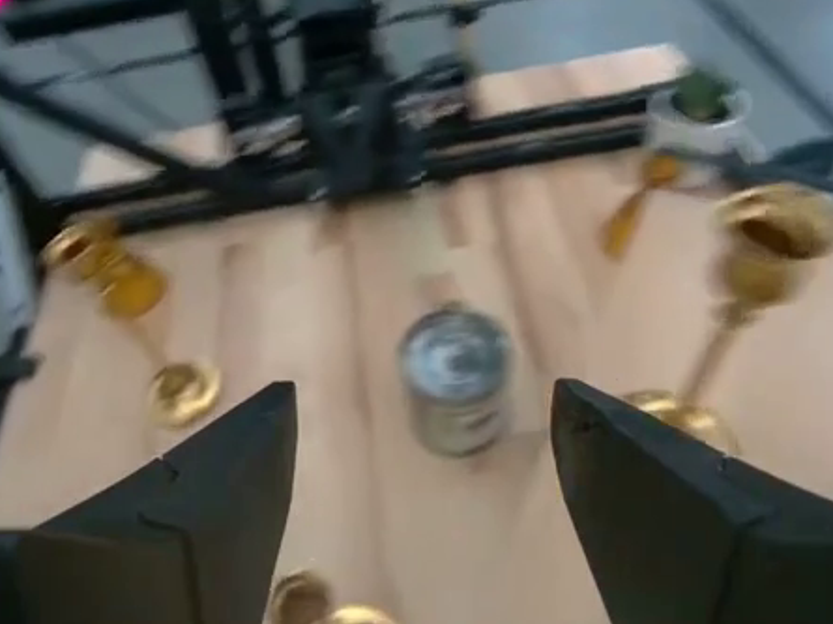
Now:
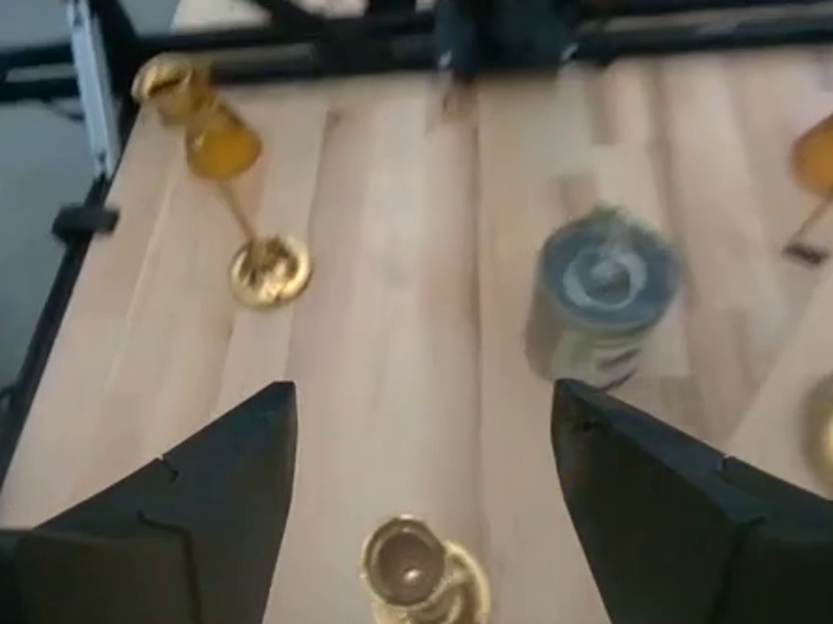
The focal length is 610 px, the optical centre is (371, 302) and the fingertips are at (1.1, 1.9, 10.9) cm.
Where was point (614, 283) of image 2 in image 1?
[464, 361]
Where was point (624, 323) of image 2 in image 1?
[475, 392]
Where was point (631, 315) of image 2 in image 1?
[480, 385]
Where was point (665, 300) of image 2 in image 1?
[505, 369]
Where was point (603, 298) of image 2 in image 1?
[456, 374]
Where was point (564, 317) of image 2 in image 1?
[427, 394]
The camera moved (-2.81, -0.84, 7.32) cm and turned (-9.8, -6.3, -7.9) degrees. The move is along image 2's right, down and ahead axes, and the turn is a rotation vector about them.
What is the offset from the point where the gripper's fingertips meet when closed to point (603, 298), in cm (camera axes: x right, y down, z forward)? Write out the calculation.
Same point in image 1: (456, 374)
Lens distortion: small
Without the rotation = (456, 374) rotated by (9.8, 6.3, 7.9) degrees = (521, 286)
Shift in x = 521 - 603 = -82 px
Pixels from centre = 521 - 371 = 150 px
Depth = (focal length * move right - pixels from centre * move ahead) / shift = (610 * (-2.81) - 150 * 7.32) / (-82) = (-1714.1 - 1098) / (-82) = -2812.1 / (-82) = 34.3 cm
Right of the camera = (x - centre x) * depth / focal length = (603 - 371) * 34.3 / 610 = 13.0 cm
Down from the camera = (y - centre y) * depth / focal length = (298 - 302) * 34.3 / 610 = -0.2 cm
Offset = (right, down, depth) - fingertips = (13.0, -0.2, 34.3) - (1.1, 1.9, 10.9) = (11.9, -2.1, 23.4) cm
Between the fingers? no
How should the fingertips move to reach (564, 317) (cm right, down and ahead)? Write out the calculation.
Same point in image 1: (427, 394)
Lens distortion: small
Without the rotation = (427, 394) rotated by (9.8, 6.3, 7.9) degrees = (488, 301)
Shift in x = 488 - 564 = -76 px
Pixels from centre = 488 - 371 = 117 px
Depth = (focal length * move right - pixels from centre * move ahead) / shift = (610 * (-2.81) - 117 * 7.32) / (-76) = (-1714.1 - 856.44) / (-76) = -2570.54 / (-76) = 33.8 cm
Right of the camera = (x - centre x) * depth / focal length = (564 - 371) * 33.8 / 610 = 10.7 cm
Down from the camera = (y - centre y) * depth / focal length = (317 - 302) * 33.8 / 610 = 0.8 cm
Offset = (right, down, depth) - fingertips = (10.7, 0.8, 33.8) - (1.1, 1.9, 10.9) = (9.6, -1.1, 22.9) cm
Between the fingers? no
